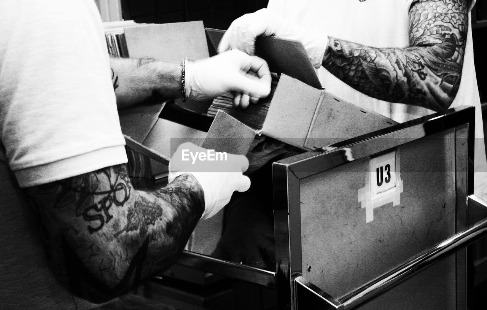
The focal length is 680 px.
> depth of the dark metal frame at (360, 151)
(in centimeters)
89cm.
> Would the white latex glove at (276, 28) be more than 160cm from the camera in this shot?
No.
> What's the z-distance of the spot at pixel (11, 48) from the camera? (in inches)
29in.
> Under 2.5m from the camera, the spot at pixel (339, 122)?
Yes.
